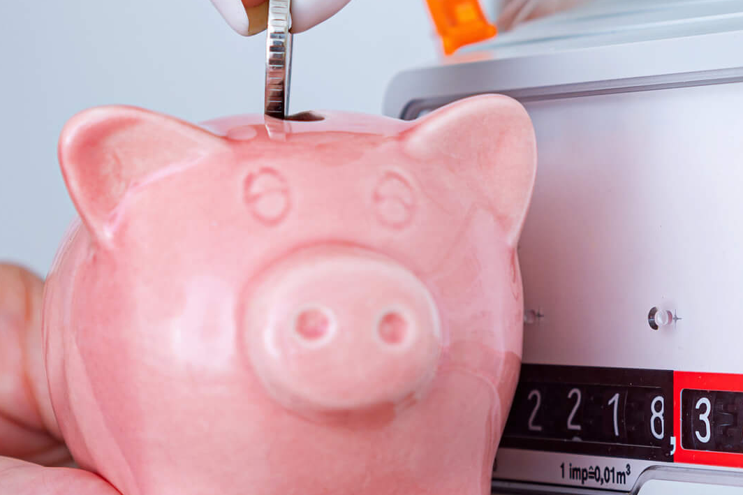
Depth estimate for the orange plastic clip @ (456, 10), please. 29.5 cm or so.
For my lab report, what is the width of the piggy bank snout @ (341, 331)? Just about 2.3 cm.
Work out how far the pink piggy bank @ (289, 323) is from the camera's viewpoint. The camera is 20.9 cm from the pink piggy bank @ (289, 323).
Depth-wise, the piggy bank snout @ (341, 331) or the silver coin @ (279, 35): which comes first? That's the piggy bank snout.
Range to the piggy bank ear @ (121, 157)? 22.6 cm from the camera.
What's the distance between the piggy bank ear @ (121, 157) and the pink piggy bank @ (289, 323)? Somewhere around 3.6 cm.
